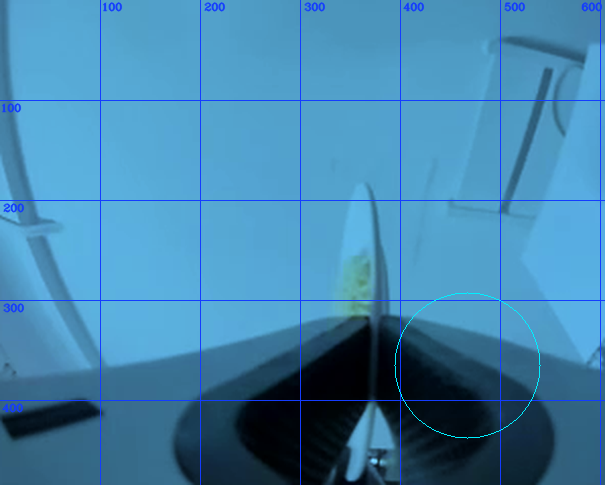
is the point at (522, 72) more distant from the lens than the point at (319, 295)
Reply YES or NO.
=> NO
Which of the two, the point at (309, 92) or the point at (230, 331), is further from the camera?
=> The point at (230, 331)
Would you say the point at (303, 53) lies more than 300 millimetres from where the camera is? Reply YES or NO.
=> YES
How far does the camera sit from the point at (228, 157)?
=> 637 millimetres
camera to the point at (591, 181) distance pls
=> 322 millimetres
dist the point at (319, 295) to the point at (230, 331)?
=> 341 millimetres
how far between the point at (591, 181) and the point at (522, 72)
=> 220 millimetres
